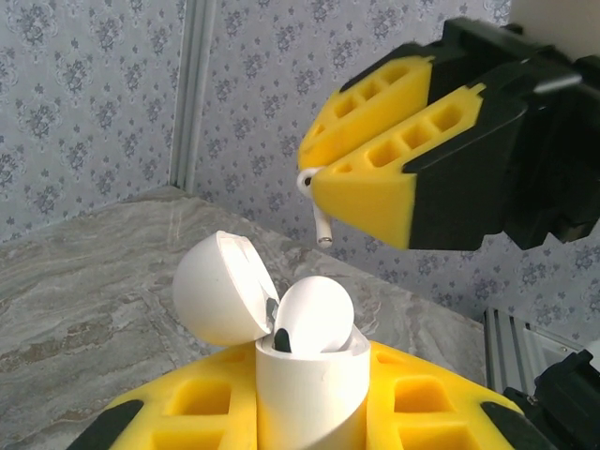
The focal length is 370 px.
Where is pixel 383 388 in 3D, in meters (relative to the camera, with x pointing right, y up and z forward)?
(0.015, -0.029, 0.066)

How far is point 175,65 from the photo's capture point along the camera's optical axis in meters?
0.735

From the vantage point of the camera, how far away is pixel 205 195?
2.866 feet

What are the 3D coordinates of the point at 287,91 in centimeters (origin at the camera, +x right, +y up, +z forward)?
(-2.1, 26.3, 72.1)

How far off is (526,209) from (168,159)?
80.7 centimetres

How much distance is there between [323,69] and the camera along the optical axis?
68.3 centimetres

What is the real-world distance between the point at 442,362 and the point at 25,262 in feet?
2.012

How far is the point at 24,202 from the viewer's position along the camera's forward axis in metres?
0.569

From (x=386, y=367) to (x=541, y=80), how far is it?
0.082 m

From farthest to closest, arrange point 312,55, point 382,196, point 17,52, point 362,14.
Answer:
point 312,55 > point 362,14 > point 17,52 > point 382,196

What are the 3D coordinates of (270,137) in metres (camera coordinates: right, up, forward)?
(-0.057, 0.183, 0.766)

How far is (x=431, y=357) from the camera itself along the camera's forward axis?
0.546 meters

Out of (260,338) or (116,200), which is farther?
(116,200)

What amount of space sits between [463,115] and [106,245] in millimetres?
600

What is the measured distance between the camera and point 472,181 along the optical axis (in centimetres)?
10.4

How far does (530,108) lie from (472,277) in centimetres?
66.3

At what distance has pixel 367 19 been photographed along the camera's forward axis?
630 mm

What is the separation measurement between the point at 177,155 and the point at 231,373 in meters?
0.818

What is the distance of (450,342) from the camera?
58.6cm

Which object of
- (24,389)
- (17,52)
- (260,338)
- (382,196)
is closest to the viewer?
(260,338)

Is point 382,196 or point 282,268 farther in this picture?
point 282,268

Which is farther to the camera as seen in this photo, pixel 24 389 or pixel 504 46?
pixel 24 389

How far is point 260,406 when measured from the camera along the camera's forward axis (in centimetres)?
6.3
